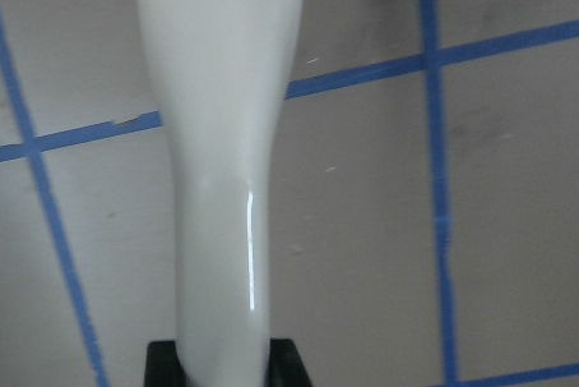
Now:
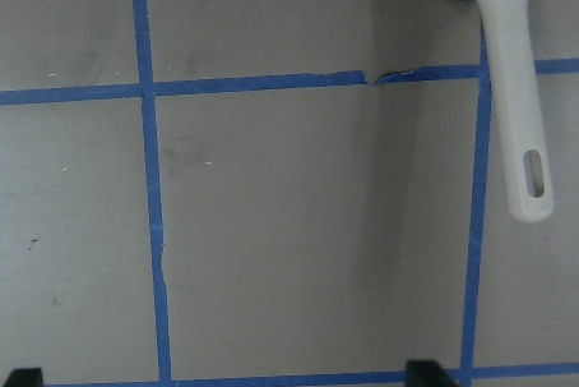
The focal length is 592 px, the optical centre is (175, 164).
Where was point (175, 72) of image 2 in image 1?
[467, 33]
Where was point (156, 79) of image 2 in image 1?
[443, 45]
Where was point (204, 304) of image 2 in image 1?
[498, 297]
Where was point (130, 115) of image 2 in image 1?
[410, 94]
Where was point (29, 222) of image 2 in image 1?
[291, 234]
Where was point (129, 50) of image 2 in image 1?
[409, 15]
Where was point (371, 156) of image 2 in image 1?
out of view
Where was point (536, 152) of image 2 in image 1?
out of view
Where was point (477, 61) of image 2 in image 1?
out of view
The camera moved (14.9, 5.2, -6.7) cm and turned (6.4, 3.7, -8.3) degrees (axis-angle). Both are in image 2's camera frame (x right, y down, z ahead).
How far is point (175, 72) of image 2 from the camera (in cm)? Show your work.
Match in image 1: (467, 33)
Lens distortion: small
Corrected for the turn = (467, 33) rotated by (-6.4, -3.7, 8.3) degrees = (428, 142)
Disparity in x = 428 - 175 = 253 px
Pixels from centre = 428 - 175 = 253 px
Depth = (focal length * move right - pixels from centre * move ahead) / disparity = (592 * 14.9 - 253 * (-6.7)) / 253 = (8820.8 - (-1695.1)) / 253 = 10515.9 / 253 = 41.6 cm
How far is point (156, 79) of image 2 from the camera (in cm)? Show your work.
Match in image 1: (443, 45)
Lens distortion: small
Corrected for the turn = (443, 45) rotated by (-6.4, -3.7, 8.3) degrees = (404, 150)
Disparity in x = 404 - 156 = 248 px
Pixels from centre = 404 - 175 = 229 px
Depth = (focal length * move right - pixels from centre * move ahead) / disparity = (592 * 14.9 - 229 * (-6.7)) / 248 = (8820.8 - (-1534.3)) / 248 = 10355.1 / 248 = 41.8 cm
